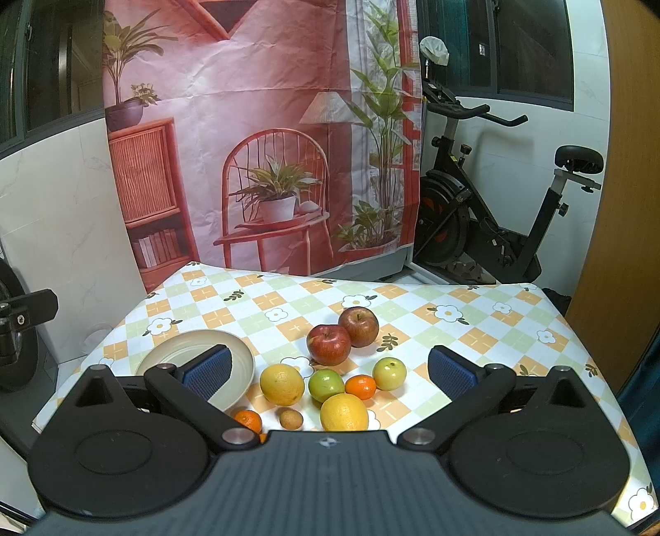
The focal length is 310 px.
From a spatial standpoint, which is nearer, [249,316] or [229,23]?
[249,316]

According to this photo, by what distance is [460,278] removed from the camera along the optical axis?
1.515 m

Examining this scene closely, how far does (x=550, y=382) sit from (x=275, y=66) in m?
1.068

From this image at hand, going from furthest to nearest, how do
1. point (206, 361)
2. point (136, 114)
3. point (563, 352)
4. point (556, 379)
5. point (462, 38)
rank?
point (462, 38)
point (136, 114)
point (563, 352)
point (206, 361)
point (556, 379)

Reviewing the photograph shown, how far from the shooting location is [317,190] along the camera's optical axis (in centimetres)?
112.3

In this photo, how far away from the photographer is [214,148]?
85.6cm

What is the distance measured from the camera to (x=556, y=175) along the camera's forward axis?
86.9cm

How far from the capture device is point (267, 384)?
0.363 m

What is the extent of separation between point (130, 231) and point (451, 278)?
143.8cm

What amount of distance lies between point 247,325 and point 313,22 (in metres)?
1.011

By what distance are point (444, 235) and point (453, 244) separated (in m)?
0.066

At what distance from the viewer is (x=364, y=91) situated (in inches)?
40.93

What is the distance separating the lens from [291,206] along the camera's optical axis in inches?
42.96

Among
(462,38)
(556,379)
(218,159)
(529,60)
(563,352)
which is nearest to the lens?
(556,379)

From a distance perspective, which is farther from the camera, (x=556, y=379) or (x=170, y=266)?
(x=170, y=266)

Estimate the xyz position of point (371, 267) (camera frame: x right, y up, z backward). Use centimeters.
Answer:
(20.2, 2.2, -143.4)

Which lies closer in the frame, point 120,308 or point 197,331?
point 197,331

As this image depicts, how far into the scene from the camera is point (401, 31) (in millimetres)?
987

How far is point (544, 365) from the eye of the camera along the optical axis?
394 millimetres

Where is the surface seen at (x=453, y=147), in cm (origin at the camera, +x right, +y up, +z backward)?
(63.2, 62.9, -137.8)

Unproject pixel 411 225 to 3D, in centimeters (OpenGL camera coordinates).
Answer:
(40.8, 22.7, -146.1)

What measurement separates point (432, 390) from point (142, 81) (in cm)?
101.9

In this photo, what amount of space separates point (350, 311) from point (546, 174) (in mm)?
1272
